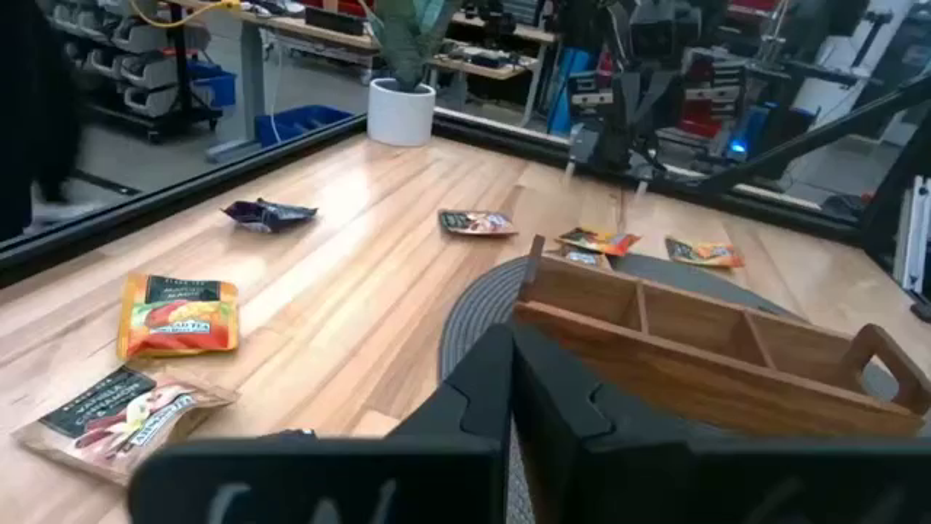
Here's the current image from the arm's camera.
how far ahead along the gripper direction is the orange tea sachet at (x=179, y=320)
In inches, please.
6 inches
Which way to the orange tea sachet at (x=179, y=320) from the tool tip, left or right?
Left
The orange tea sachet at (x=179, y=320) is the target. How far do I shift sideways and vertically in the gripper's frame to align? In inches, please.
7 inches left, then 3 inches down
